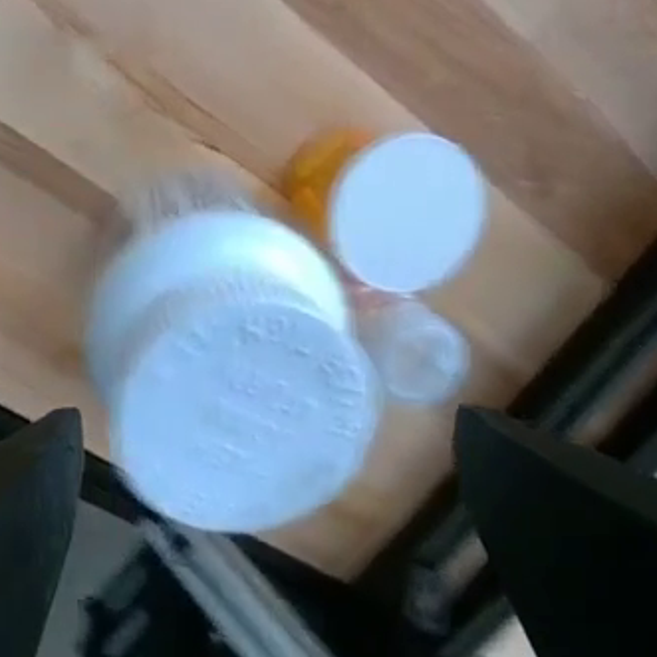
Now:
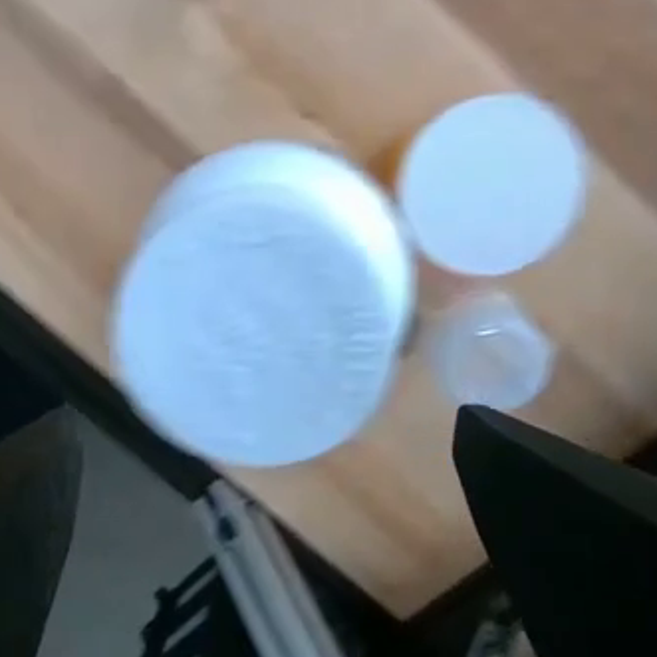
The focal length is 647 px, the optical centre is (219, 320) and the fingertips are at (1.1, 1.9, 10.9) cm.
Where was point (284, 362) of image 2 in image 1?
[279, 426]
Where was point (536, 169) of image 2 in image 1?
[444, 198]
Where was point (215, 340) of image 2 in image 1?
[213, 424]
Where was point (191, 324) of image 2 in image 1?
[191, 420]
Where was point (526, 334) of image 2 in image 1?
[443, 333]
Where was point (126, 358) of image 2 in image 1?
[128, 456]
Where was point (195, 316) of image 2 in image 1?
[194, 413]
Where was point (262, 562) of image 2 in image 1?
[222, 567]
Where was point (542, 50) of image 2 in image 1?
[407, 66]
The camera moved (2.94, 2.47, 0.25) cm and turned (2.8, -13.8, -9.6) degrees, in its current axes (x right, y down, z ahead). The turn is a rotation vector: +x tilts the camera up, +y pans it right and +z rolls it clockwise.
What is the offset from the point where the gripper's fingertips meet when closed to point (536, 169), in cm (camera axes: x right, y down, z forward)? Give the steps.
Same point in image 1: (444, 198)
Lens distortion: small
Corrected for the turn = (444, 198) rotated by (-2.8, 13.8, 9.6) degrees = (653, 275)
Parallax in x = 653 − 536 = 117 px
Pixels from centre = 653 − 219 = 434 px
Depth = (focal length × move right − pixels from centre × move ahead) ÷ parallax = (647 × 2.94 − 434 × 0.25) ÷ 117 = (1902.18 − 108.5) ÷ 117 = 1793.68 ÷ 117 = 15.3 cm
Right of the camera = (x − centre x) × depth ÷ focal length = (536 − 219) × 15.3 ÷ 647 = 7.5 cm
Down from the camera = (y − centre y) × depth ÷ focal length = (169 − 320) × 15.3 ÷ 647 = -3.6 cm
From the fingertips = (right, down, depth) − fingertips = (7.5, -3.6, 15.3) − (1.1, 1.9, 10.9) = (6.4, -5.5, 4.4) cm
Between the fingers? no
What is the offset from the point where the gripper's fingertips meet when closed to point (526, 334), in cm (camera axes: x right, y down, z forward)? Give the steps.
Same point in image 1: (443, 333)
Lens distortion: small
Corrected for the turn = (443, 333) rotated by (-2.8, 13.8, 9.6) degrees = (629, 425)
Parallax in x = 629 − 526 = 103 px
Pixels from centre = 629 − 219 = 410 px
Depth = (focal length × move right − pixels from centre × move ahead) ÷ parallax = (647 × 2.94 − 410 × 0.25) ÷ 103 = (1902.18 − 102.5) ÷ 103 = 1799.68 ÷ 103 = 17.5 cm
Right of the camera = (x − centre x) × depth ÷ focal length = (526 − 219) × 17.5 ÷ 647 = 8.3 cm
Down from the camera = (y − centre y) × depth ÷ focal length = (334 − 320) × 17.5 ÷ 647 = 0.4 cm
From the fingertips = (right, down, depth) − fingertips = (8.3, 0.4, 17.5) − (1.1, 1.9, 10.9) = (7.2, -1.5, 6.6) cm
Between the fingers? no
